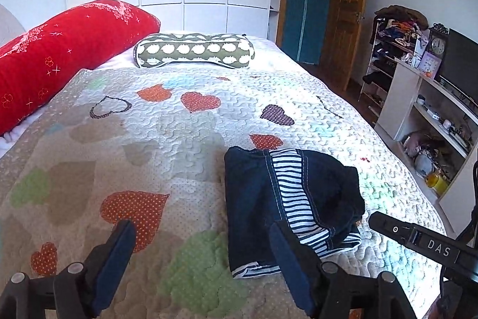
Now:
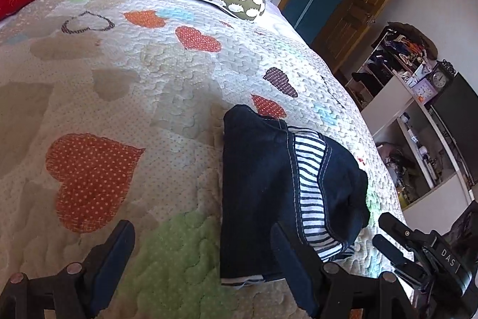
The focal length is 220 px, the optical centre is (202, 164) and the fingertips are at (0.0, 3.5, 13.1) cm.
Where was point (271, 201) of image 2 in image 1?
[260, 209]
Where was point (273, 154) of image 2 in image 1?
[257, 176]
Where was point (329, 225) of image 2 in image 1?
[318, 219]
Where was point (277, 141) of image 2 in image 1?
[259, 166]
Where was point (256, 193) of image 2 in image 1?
[248, 207]
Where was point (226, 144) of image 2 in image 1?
[225, 179]
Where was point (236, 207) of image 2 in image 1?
[234, 219]
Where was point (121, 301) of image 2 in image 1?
[159, 296]
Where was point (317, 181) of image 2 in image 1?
[301, 186]
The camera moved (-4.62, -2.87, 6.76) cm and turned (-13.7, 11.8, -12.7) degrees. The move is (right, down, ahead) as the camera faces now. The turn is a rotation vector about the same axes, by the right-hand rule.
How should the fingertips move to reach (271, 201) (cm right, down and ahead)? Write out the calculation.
Match in image 1: (260, 209)
Lens distortion: small
Without the rotation = (260, 209) rotated by (13.7, -11.8, 12.7) degrees = (208, 162)
Parallax in x = 208 − 271 = -63 px
Pixels from centre = 208 − 202 = 6 px
Depth = (focal length × move right − pixels from centre × move ahead) ÷ parallax = (220 × (-4.62) − 6 × 6.76) ÷ (-63) = (-1016.4 − 40.56) ÷ (-63) = -1056.96 ÷ (-63) = 16.8 cm
Right of the camera ≈ 5.5 cm
Down from the camera ≈ 3.0 cm
Offset = (right, down, depth) − fingertips = (5.5, 3.0, 16.8) − (0.0, 3.5, 13.1) = (5.5, -0.5, 3.7) cm
Between the fingers? no
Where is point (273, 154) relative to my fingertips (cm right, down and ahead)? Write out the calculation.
Match in image 1: (257, 176)
Lens distortion: small
Without the rotation = (257, 176) rotated by (13.7, -11.8, 12.7) degrees = (213, 130)
Parallax in x = 213 − 273 = -60 px
Pixels from centre = 213 − 202 = 11 px
Depth = (focal length × move right − pixels from centre × move ahead) ÷ parallax = (220 × (-4.62) − 11 × 6.76) ÷ (-60) = (-1016.4 − 74.36) ÷ (-60) = -1090.76 ÷ (-60) = 18.2 cm
Right of the camera ≈ 6.1 cm
Down from the camera ≈ -0.9 cm
Offset = (right, down, depth) − fingertips = (6.1, -0.9, 18.2) − (0.0, 3.5, 13.1) = (6.1, -4.4, 5.1) cm
Between the fingers? no
